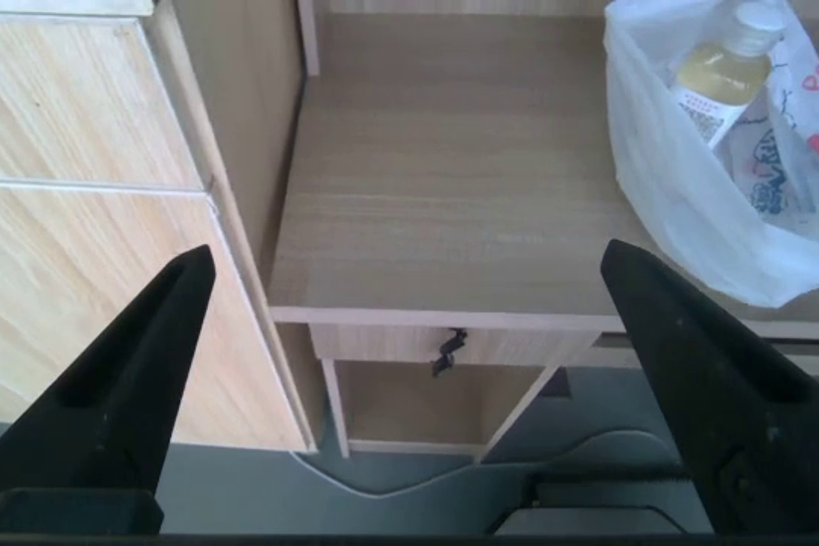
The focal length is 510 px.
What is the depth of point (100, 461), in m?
0.077
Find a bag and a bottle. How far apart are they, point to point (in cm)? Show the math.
Bag: pixel (739, 205), depth ≈ 36.6 cm
Bottle: pixel (725, 70), depth ≈ 38.3 cm
Gap across the image ≈ 10.7 cm
Depth gap = 38.3 − 36.6 = 1.7 cm
Total distance = √(gap across the image² + depth gap²) = √(10.7² + 1.7²) = 10.8 cm
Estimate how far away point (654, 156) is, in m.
0.425
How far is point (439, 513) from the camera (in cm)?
99.3
